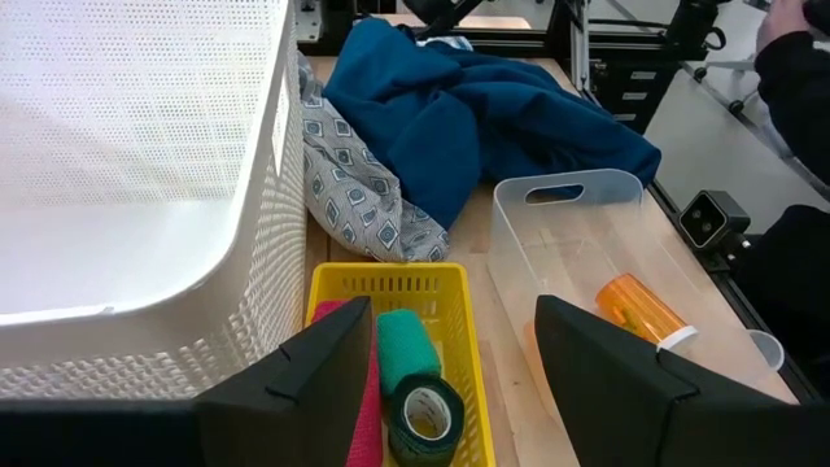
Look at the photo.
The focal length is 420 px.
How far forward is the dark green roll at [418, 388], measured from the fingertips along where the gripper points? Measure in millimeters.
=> 118 mm.
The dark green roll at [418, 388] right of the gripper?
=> No.
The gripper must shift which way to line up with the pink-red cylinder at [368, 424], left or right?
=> Left.
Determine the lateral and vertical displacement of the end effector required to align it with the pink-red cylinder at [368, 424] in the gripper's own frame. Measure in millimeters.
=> Left 39 mm, down 129 mm.
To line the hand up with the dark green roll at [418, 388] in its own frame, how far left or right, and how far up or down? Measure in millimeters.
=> Left 11 mm, down 122 mm.
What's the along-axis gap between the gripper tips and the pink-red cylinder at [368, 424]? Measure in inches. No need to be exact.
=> 4 in.
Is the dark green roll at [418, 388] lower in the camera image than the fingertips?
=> Yes.
